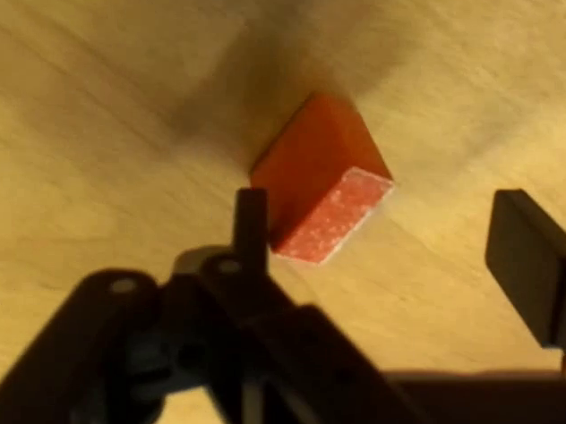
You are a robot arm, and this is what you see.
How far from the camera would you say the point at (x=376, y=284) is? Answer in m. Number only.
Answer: 0.244
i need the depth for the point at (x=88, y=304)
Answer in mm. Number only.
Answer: 109
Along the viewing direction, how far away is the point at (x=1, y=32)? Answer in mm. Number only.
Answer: 135
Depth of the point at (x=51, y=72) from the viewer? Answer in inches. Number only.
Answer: 5.7
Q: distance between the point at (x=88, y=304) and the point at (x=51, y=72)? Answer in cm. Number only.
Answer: 6.2
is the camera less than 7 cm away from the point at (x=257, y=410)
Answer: no
